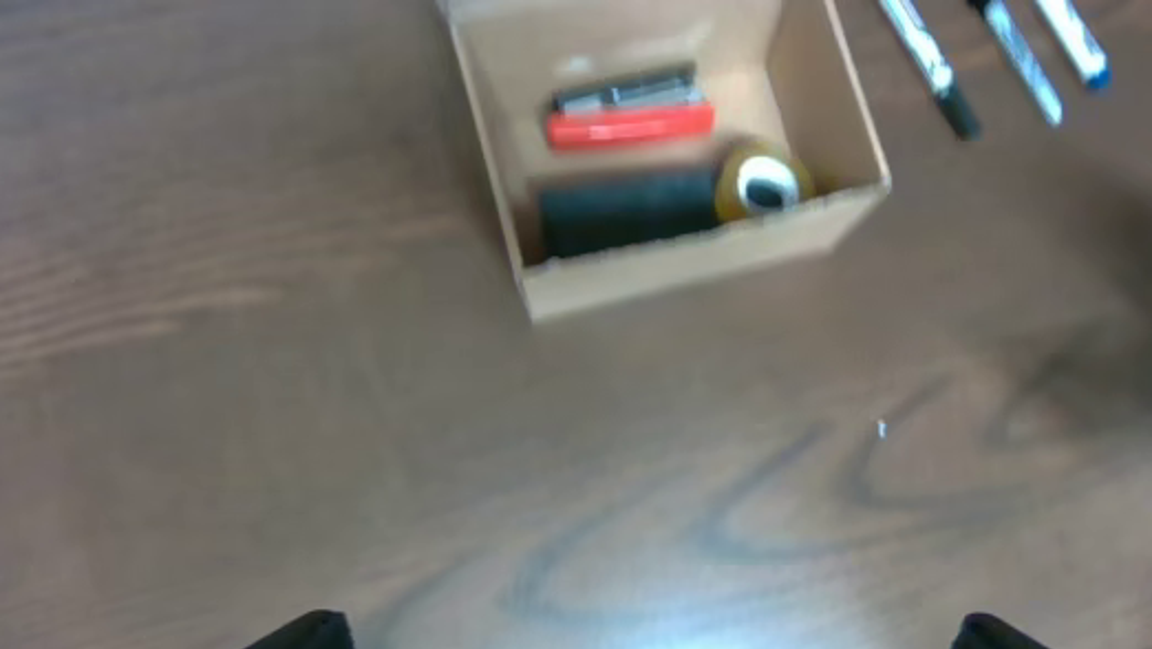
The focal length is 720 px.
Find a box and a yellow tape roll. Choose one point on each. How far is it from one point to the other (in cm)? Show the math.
Box: pixel (764, 45), depth ≈ 44.2 cm
Yellow tape roll: pixel (764, 179), depth ≈ 41.4 cm
Gap in the image plane ≈ 9.3 cm
Depth gap = 44.2 - 41.4 = 2.8 cm
Total distance = sqrt(gap in the image plane^2 + depth gap^2) = sqrt(9.3^2 + 2.8^2) = 9.7 cm
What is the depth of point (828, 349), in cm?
44.3
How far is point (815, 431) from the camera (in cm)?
43.6
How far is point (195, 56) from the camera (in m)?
0.441
